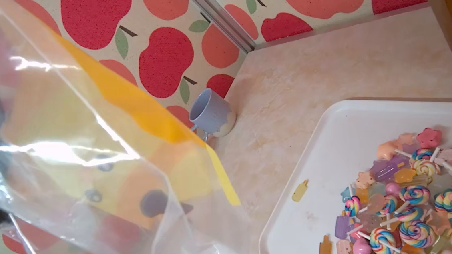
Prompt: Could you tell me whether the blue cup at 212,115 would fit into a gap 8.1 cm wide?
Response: Nope.

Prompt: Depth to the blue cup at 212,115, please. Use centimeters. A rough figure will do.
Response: About 64 cm.

